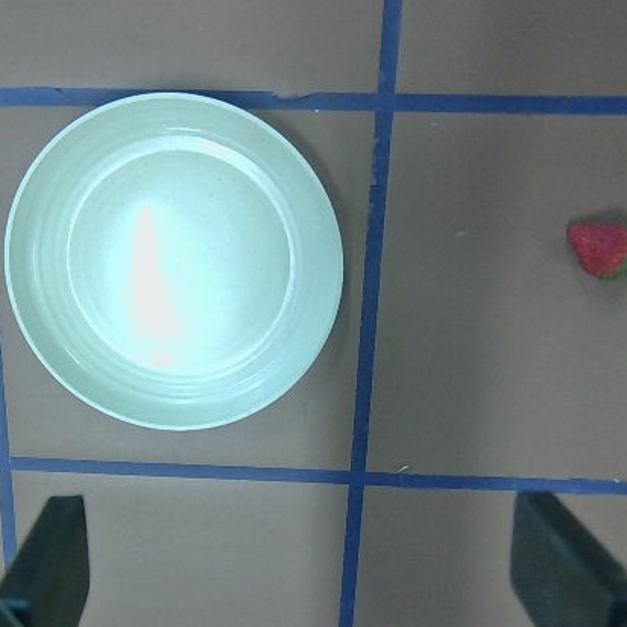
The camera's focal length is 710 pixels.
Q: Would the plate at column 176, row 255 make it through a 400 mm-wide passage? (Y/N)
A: Y
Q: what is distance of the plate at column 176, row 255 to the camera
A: about 42.8 cm
